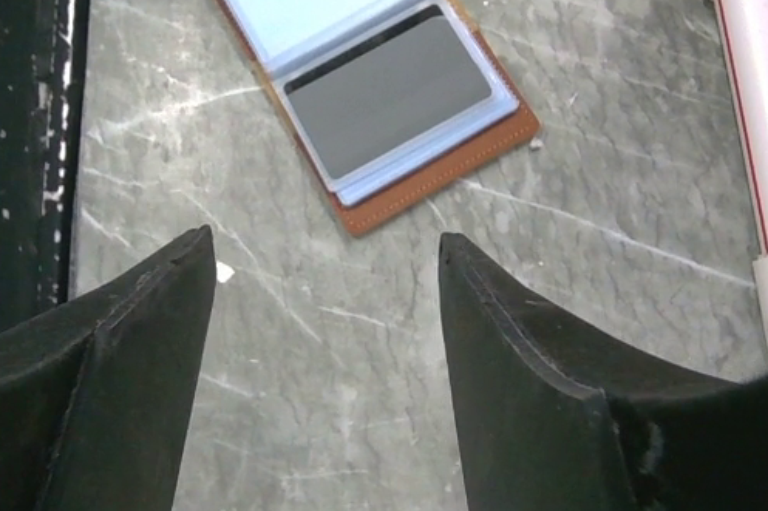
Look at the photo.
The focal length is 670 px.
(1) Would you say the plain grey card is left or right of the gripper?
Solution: Right
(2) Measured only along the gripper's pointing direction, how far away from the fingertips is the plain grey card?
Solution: Around 0.152 meters
